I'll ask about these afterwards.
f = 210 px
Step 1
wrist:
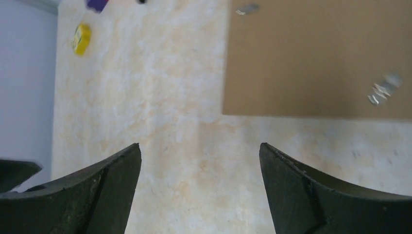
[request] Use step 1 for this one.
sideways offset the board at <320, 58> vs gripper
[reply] right by 10.6 centimetres
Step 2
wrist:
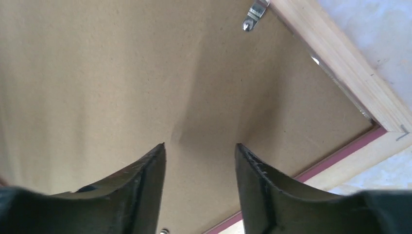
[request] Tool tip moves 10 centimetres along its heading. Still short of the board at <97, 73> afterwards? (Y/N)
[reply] N
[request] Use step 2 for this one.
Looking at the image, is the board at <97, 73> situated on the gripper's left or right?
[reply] left
